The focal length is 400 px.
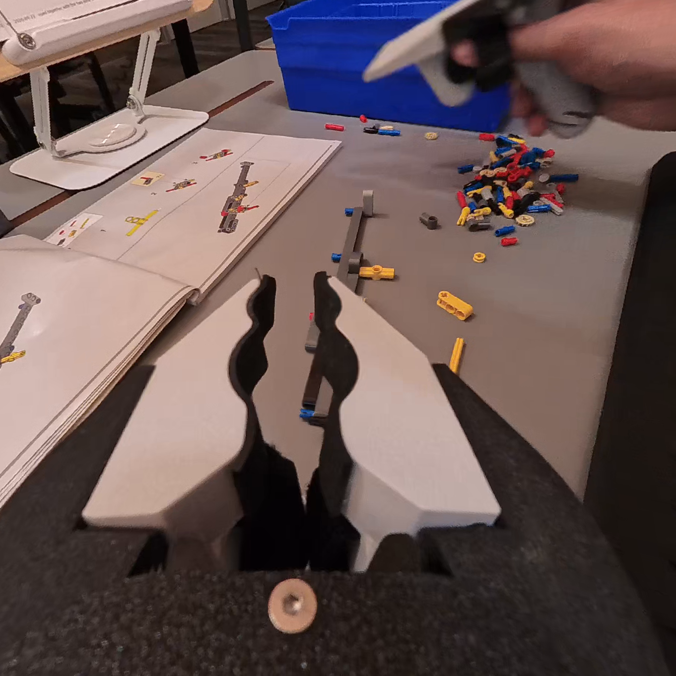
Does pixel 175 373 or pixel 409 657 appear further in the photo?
pixel 175 373

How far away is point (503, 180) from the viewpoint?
1.183ft

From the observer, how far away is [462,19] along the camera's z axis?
0.25 m

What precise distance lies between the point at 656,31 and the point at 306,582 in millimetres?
319

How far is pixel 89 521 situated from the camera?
0.197 ft

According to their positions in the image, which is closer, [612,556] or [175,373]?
[612,556]

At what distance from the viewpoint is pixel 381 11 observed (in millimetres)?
566

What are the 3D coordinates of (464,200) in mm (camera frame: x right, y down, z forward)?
(103, -116, 344)

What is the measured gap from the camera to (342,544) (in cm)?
17.6

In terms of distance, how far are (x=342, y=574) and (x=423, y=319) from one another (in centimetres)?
21.8

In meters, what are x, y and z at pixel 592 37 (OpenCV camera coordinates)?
(0.142, -0.171, 0.238)

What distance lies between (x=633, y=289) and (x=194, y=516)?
282 mm

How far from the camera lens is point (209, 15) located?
4171 millimetres

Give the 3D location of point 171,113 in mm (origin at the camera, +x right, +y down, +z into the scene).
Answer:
(-238, -319, 538)

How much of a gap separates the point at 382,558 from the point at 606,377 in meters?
0.22

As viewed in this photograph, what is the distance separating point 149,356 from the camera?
9.81 inches

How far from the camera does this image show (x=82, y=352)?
9.52 inches

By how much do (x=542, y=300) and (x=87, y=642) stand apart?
0.920 feet

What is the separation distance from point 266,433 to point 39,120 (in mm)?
468

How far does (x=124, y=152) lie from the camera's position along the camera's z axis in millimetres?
461
